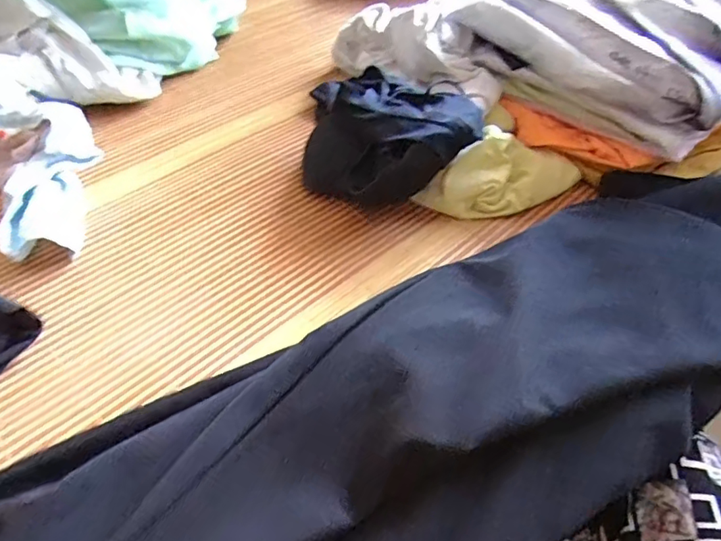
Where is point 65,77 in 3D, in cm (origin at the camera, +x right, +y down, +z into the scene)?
(-36.5, -23.8, 65.6)

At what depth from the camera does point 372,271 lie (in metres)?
0.499

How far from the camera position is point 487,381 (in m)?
0.363

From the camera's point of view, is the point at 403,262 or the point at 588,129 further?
the point at 588,129

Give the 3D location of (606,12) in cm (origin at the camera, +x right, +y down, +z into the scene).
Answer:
(25.6, -26.8, 54.9)

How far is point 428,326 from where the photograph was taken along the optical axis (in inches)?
15.63

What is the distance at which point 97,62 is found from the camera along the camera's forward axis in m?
0.661

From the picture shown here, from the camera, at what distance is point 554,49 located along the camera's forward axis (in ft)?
1.843

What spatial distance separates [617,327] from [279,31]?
731 mm

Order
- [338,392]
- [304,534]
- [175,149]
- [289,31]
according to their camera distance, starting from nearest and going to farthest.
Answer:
[304,534] → [338,392] → [175,149] → [289,31]

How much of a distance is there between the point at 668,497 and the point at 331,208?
39.6 cm

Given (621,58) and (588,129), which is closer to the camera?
(621,58)

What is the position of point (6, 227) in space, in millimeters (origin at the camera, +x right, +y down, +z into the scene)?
(-327, -40, 489)

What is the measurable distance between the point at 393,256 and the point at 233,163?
23.5 centimetres

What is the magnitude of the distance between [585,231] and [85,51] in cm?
62.4

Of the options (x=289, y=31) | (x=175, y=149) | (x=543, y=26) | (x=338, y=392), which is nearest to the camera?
(x=338, y=392)

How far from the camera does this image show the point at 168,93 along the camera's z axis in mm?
726

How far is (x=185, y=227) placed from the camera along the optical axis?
53.9cm

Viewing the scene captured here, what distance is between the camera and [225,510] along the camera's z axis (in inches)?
12.76

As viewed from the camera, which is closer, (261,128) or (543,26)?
(543,26)

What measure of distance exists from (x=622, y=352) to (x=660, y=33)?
0.344m

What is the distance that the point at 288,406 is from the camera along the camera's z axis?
1.201ft

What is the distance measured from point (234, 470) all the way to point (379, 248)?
0.845 feet
